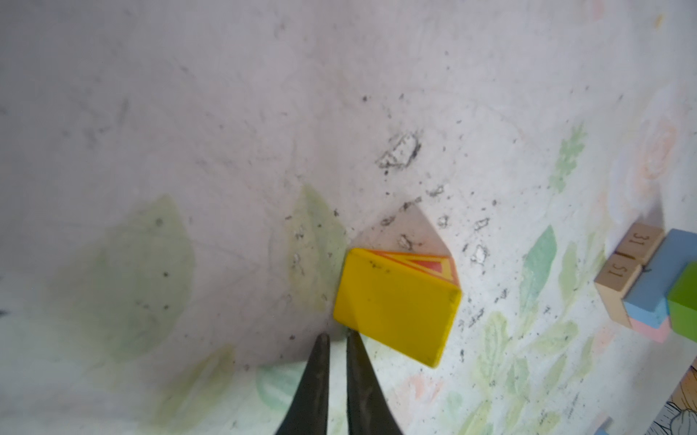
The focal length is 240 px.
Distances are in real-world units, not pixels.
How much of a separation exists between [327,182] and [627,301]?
232 millimetres

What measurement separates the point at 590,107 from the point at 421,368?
5.98 inches

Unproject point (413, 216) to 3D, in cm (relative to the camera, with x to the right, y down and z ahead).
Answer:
(2.9, 0.3, 9.8)

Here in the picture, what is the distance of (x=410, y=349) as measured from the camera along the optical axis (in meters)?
0.084

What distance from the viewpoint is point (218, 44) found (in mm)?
60

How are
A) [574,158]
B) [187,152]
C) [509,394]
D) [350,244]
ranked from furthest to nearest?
[509,394] > [574,158] > [350,244] > [187,152]

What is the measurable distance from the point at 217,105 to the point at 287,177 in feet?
0.082

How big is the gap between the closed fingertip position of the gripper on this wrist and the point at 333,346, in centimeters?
0.5

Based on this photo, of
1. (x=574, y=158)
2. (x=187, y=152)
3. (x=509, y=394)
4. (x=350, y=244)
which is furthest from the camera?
(x=509, y=394)

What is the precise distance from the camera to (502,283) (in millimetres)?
134

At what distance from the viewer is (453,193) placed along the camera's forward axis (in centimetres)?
10.3

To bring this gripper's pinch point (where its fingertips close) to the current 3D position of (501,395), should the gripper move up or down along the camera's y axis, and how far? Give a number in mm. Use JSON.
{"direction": "down", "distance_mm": 70}

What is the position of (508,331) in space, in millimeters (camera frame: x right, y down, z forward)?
(104, 70, 150)

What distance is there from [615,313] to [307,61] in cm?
29.0

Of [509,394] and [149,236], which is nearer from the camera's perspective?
[149,236]

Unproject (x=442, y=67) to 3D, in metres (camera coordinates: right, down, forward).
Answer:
(0.036, -0.047, 0.086)

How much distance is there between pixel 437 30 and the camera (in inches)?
3.21

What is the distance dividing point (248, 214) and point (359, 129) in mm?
43

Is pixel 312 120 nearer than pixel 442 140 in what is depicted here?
Yes

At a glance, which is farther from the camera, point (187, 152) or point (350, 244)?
point (350, 244)

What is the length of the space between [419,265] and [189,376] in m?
0.084

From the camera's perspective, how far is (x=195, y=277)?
0.235 ft

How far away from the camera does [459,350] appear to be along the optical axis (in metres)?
0.135

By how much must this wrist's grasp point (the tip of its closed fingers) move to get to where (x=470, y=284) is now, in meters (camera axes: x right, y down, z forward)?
(0.067, -0.015, 0.029)

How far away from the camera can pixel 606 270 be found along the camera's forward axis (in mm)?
177

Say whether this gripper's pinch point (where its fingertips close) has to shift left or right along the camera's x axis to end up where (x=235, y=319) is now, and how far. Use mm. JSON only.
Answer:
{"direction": "left", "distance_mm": 34}

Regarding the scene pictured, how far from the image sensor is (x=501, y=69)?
9.6 centimetres
